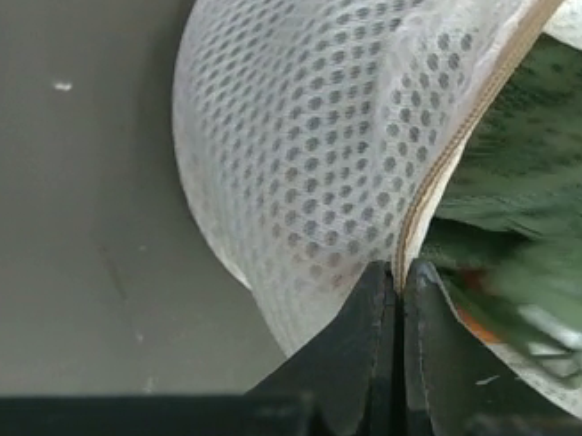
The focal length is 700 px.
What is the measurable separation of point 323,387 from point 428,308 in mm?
34

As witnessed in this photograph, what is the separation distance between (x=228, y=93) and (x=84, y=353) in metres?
0.09

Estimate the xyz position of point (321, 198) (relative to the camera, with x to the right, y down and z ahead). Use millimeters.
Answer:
(7, -5, 158)

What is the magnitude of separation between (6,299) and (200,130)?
0.233ft

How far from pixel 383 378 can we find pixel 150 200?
0.15m

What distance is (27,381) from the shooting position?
0.21 m

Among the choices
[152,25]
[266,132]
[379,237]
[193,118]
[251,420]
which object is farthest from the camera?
[152,25]

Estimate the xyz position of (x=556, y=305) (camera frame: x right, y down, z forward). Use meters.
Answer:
(0.061, 0.020, 0.154)

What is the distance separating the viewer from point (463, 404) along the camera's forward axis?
7.4 cm

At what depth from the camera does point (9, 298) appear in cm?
20.4

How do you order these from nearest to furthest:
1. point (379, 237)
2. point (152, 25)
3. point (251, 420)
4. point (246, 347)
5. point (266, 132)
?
point (251, 420) < point (379, 237) < point (266, 132) < point (152, 25) < point (246, 347)

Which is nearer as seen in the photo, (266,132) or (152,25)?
(266,132)

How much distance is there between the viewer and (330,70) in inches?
6.43

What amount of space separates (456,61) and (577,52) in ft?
0.16

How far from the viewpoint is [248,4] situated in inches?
7.71

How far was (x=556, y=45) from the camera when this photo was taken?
0.542 ft

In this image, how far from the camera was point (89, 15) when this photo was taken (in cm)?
20.7

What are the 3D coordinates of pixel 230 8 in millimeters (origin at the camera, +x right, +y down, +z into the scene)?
(-17, -60, 201)

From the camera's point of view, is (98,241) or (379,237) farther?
(98,241)

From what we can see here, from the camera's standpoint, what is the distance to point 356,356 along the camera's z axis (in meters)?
0.09

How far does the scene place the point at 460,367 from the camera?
0.09 m

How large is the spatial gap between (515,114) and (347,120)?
4.1 centimetres

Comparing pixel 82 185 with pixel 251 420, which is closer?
pixel 251 420
